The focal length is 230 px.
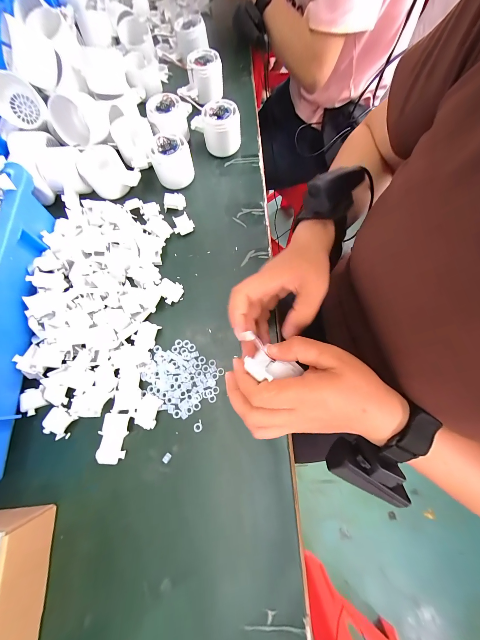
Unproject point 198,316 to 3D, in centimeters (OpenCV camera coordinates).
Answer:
(-5.5, -0.5, 29.7)

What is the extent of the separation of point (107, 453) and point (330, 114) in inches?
32.78

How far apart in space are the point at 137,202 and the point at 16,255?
16.6cm

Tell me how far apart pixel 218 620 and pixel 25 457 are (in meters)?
0.254

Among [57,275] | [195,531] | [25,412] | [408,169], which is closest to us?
[408,169]

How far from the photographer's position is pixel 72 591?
215 millimetres

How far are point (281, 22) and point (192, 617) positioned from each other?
39.12 inches

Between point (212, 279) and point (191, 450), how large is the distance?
211 millimetres

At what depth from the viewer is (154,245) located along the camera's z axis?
313 millimetres

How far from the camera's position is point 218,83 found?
42.4 cm

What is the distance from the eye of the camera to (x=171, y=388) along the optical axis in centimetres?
26.4

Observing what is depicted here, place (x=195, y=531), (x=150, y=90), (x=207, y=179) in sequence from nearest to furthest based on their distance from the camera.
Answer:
(x=195, y=531), (x=207, y=179), (x=150, y=90)

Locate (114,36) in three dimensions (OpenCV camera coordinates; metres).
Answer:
(-0.243, -0.548, 0.437)

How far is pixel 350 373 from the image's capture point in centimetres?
18.6

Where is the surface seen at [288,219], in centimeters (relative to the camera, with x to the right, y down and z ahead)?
(28.4, -58.8, 132.4)

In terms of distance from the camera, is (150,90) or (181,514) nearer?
(181,514)

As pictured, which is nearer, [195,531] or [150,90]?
[195,531]

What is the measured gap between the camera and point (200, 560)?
0.723ft

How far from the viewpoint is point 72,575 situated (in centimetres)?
21.9

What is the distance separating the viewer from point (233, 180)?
0.361 m

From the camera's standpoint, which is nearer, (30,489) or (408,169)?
(408,169)

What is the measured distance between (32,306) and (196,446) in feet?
0.820

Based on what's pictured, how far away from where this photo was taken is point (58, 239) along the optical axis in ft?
1.010
